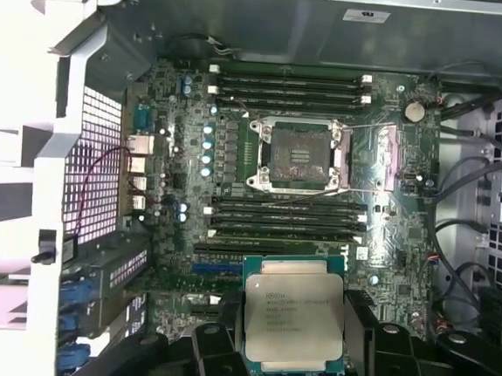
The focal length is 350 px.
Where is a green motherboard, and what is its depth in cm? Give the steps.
Position in the image: (272, 160)
Endpoints: (145, 199), (425, 203)
Size in pixels = √((425 - 145)² + (203 - 199)²) = 280 px
Physical size ≈ 28.2 cm
Depth = focal length × physical size / size in pixels = 350 × 28.2 / 280 = 35.2 cm
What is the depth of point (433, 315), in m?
0.35
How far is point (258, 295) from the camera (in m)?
0.14
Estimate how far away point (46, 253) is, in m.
0.19
